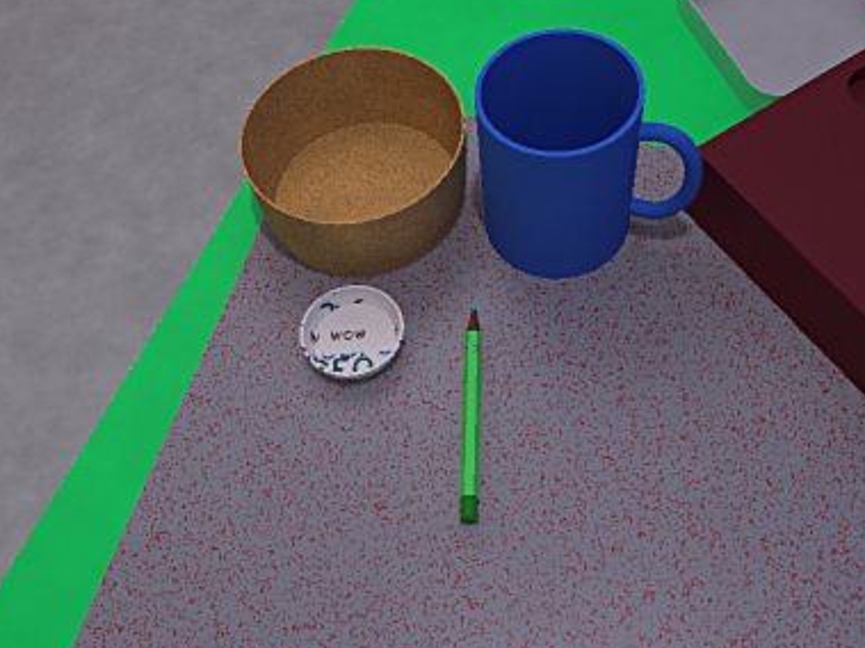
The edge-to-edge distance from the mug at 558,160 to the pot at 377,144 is 0.01m.
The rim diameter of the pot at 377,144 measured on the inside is 0.13m.
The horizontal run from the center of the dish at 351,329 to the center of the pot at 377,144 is 0.11m.
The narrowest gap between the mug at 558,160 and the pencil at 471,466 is 0.04m.
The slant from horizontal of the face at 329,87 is 86 degrees.
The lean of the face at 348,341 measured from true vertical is 90 degrees.
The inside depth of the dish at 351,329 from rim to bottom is 0.01m.
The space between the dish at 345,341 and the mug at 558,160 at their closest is 0.07m.
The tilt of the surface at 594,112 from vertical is 0 degrees.
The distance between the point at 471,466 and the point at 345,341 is 0.11m.
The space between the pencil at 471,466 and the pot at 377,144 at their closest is 0.05m.
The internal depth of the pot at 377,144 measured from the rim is 0.06m.
